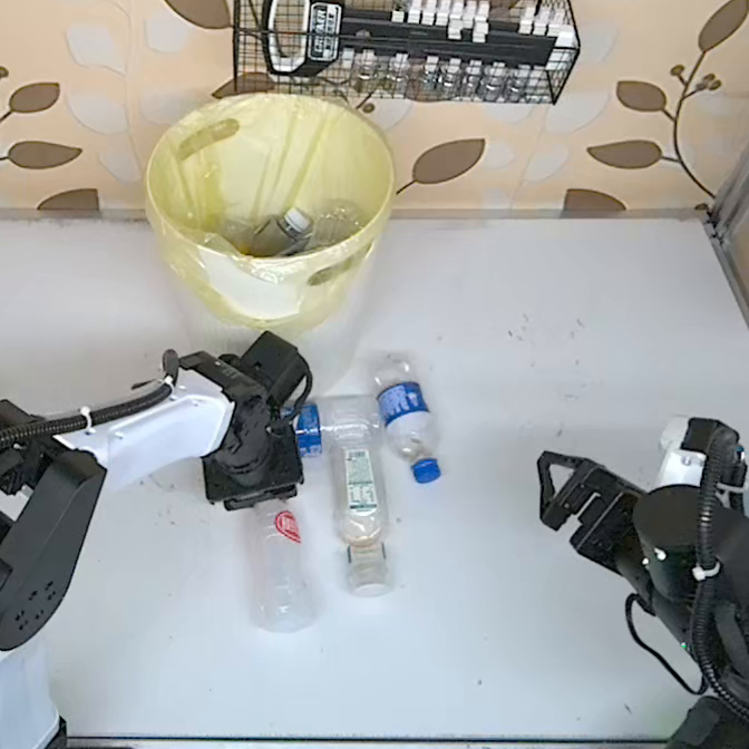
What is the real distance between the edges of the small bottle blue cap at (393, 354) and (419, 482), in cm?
16.1
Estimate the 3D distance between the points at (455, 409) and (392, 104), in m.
0.42
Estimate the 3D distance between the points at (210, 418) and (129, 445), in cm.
9.9
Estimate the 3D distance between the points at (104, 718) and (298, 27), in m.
0.75
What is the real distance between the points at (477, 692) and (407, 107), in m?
0.72
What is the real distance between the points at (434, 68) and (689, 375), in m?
0.52
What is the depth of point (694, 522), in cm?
53.9
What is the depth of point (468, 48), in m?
0.84
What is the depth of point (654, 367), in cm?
104.7
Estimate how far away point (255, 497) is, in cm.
83.2
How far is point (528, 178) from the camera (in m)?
1.21
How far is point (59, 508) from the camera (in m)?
0.48
